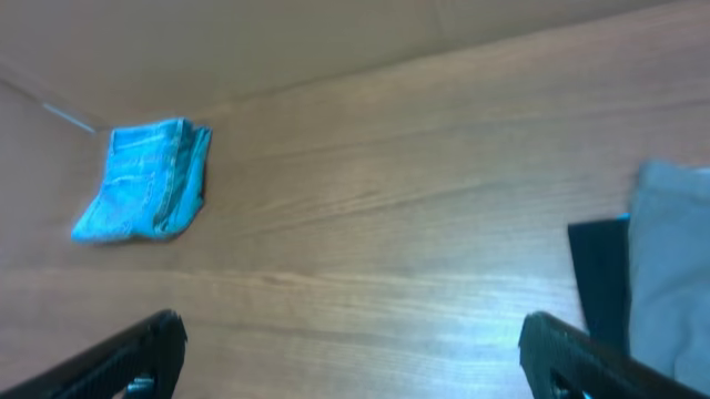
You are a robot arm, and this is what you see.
Under 30 inches from my fingertips to the grey fabric near x=669, y=227? Answer: yes
